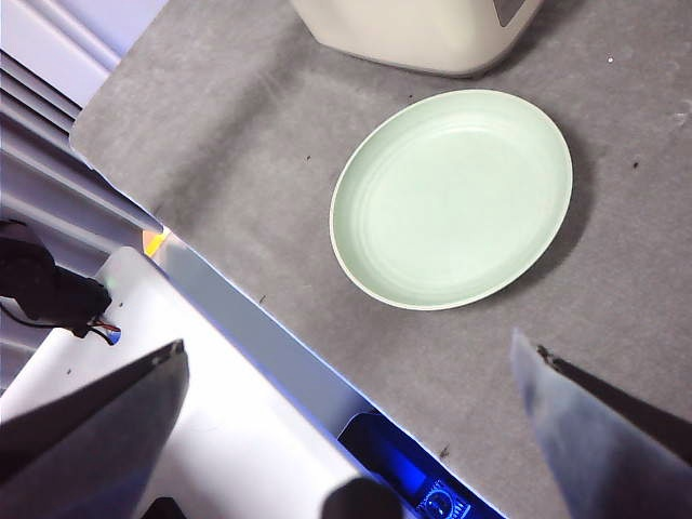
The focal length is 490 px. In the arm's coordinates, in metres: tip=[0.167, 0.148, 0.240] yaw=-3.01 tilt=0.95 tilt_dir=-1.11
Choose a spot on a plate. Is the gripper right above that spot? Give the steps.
Plate: pixel (450, 199)
Going straight down, the gripper lands at: (497, 459)
Gap right in the image ≈ -0.010 m
Gap up in the image ≈ 0.200 m
Image right, in the arm's axes = (cos(yaw), sin(yaw)) = (cos(-3.01), sin(-3.01)) = (-0.991, -0.131)
Image up, in the arm's axes = (-sin(yaw), cos(yaw)) = (0.131, -0.991)
Move = gap right × image right + gap up × image up = -0.010 × (-0.991, -0.131) + 0.200 × (0.131, -0.991) = (0.036, -0.197) m
Target = tip + move = (0.167, 0.148) + (0.036, -0.197) = (0.203, -0.049) m
Distance to move = √(0.036² + (-0.197)²) = 0.200 m
Lined up (within 0.02 m)? 0.200 ≥ 0.02, so no
